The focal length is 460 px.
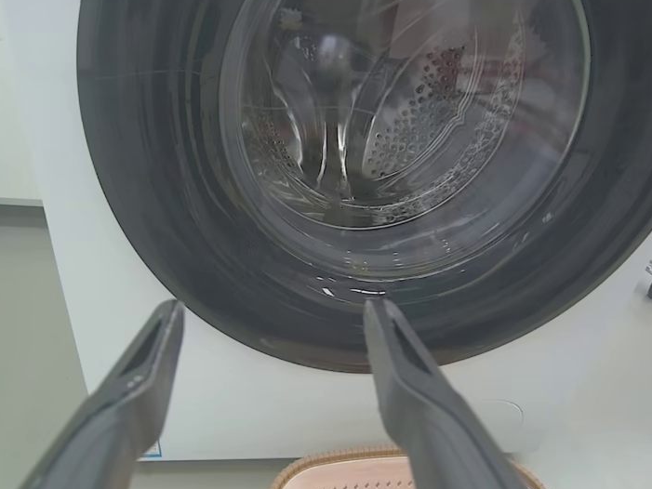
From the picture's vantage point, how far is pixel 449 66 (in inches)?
16.24

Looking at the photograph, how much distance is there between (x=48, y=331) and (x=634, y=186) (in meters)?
0.870

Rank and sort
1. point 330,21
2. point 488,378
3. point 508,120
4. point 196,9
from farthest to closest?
point 488,378 → point 508,120 → point 330,21 → point 196,9

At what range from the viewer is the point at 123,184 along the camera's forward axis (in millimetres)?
363

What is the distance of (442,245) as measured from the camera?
0.469 meters

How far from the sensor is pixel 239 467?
58.9 centimetres

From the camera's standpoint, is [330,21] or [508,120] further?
[508,120]

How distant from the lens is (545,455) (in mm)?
729

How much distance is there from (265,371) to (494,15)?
39.4 centimetres

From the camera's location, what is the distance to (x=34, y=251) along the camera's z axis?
39.14 inches

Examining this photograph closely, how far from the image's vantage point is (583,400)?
2.854ft

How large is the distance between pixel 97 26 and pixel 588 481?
2.829 feet

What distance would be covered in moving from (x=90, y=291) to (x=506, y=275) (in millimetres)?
413

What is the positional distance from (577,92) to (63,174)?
439 millimetres

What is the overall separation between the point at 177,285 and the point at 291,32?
0.233m

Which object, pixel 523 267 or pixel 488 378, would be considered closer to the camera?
pixel 523 267

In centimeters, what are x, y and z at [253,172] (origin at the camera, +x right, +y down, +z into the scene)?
(-6.4, -6.3, 40.5)

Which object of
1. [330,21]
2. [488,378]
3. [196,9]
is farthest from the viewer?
[488,378]

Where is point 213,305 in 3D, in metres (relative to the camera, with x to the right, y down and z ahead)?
(-0.107, 0.058, 0.419)

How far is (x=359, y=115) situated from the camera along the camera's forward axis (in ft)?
1.398

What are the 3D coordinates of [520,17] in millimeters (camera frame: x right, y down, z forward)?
(148, -174, 383)

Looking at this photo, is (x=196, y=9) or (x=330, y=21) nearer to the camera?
(x=196, y=9)

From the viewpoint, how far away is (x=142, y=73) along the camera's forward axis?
0.330 meters
